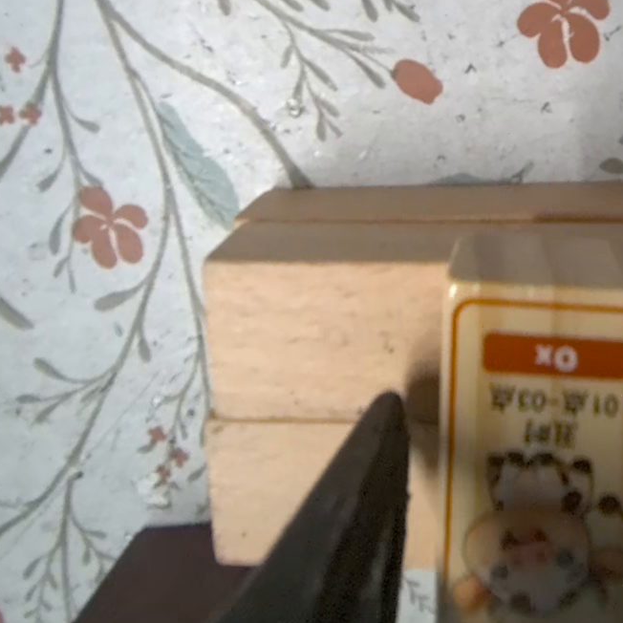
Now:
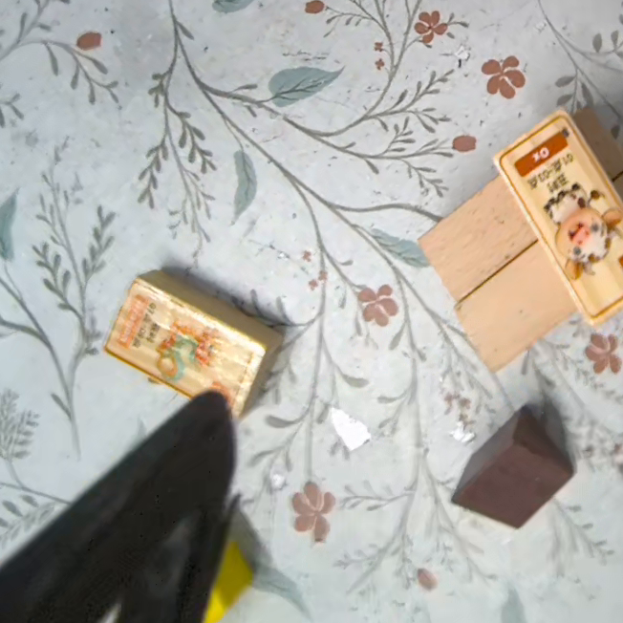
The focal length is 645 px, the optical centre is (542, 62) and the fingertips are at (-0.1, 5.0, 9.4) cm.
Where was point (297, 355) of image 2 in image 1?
out of view
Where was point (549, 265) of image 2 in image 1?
[420, 522]
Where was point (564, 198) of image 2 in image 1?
[543, 468]
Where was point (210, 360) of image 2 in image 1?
out of view
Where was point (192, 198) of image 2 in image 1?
out of view
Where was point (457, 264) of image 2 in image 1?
[258, 359]
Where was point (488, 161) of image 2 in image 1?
[434, 148]
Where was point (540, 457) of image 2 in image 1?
out of view
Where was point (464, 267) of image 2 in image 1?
[269, 372]
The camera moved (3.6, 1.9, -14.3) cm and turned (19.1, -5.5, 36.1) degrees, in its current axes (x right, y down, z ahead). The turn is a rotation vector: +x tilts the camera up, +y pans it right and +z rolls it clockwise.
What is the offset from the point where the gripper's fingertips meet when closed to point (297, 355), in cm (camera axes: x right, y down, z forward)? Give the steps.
In image 1: out of view, so can't triangulate
Depth: about 25.1 cm
Right of the camera: about -9.5 cm
Down from the camera: about 10.7 cm
From the fingertips = (right, down, depth) - fingertips = (-9.5, 10.7, 25.1) - (-0.1, 5.0, 9.4) = (-9.4, 5.7, 15.7) cm
Is that point where the fingertips would close? no
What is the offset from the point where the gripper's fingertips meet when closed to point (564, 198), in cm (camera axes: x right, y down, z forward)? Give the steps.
In image 1: (543, 468)
Lens distortion: small
Without the rotation = (543, 468) rotated by (-19.1, 5.5, -36.1) degrees = (1021, 724)
Shift in y = 724 - 198 = 526 px
Pixels from centre = 724 - 62 = 662 px
Depth = (focal length * move down - pixels from centre * move ahead) / shift = (645 * 1.9 - 662 * (-14.3)) / 526 = (1225.5 - (-9466.6)) / 526 = 10692.1 / 526 = 20.3 cm
Right of the camera: about 0.7 cm
Down from the camera: about 4.0 cm
From the fingertips = (right, down, depth) - fingertips = (0.7, 4.0, 20.3) - (-0.1, 5.0, 9.4) = (0.8, -1.0, 10.9) cm
Is that point where the fingertips would close? no
